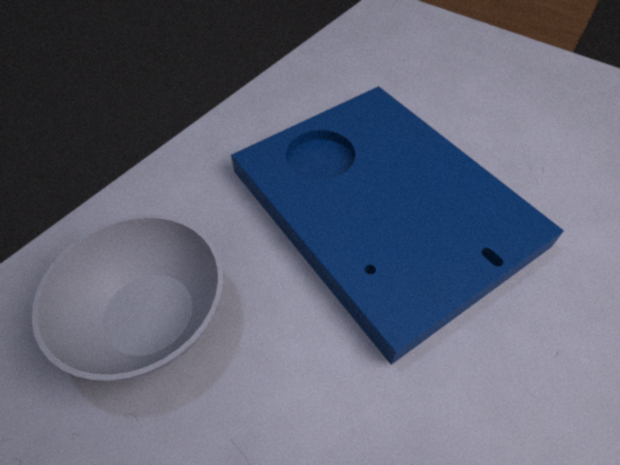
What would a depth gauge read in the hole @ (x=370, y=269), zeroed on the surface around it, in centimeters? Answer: 0.9
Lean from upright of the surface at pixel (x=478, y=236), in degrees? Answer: 90
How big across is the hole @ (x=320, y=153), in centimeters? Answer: 5.4
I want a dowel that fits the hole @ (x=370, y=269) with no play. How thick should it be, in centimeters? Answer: 0.7
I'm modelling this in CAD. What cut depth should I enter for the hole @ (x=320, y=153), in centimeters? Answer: 1.0
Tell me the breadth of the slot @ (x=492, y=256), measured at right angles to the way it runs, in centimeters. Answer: 0.8
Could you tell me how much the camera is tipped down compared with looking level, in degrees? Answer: 54
